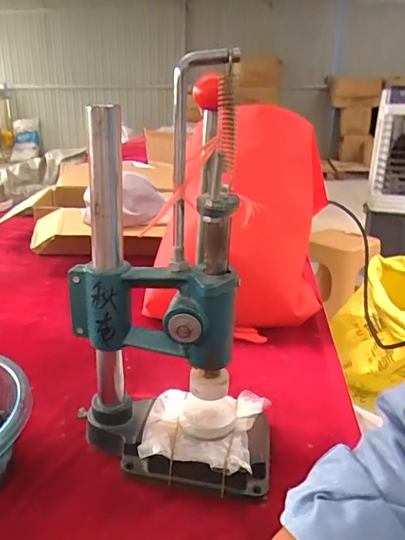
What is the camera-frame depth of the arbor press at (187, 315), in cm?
43.6
